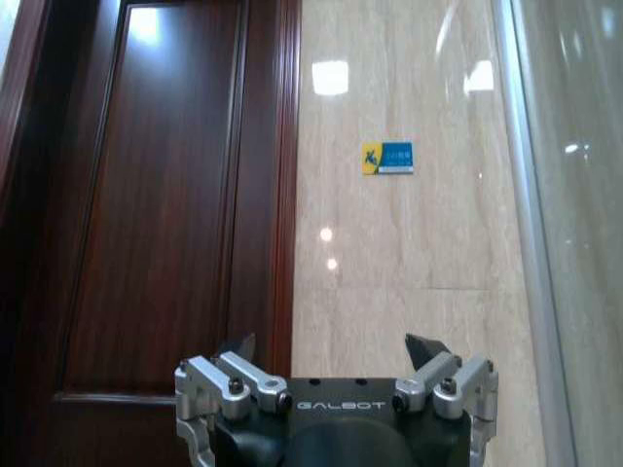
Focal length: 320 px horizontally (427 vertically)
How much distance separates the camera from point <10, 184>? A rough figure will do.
0.78 metres
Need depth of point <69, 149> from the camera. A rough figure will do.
0.91 metres
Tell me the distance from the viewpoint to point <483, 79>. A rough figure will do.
0.75 metres
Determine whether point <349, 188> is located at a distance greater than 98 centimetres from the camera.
no
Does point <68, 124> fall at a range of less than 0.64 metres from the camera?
no
